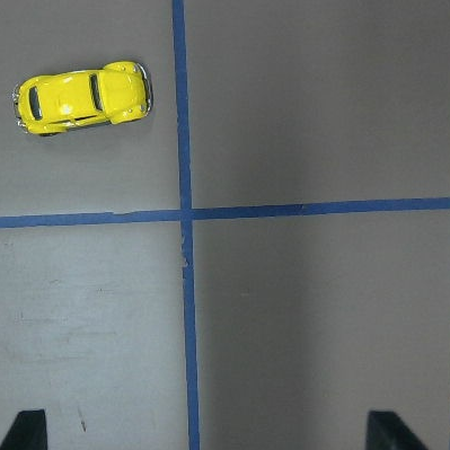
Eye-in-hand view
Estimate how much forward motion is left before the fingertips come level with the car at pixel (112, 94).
~0.268 meters
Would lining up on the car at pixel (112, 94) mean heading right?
No
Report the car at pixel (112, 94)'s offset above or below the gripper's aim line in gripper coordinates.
0.143 meters up
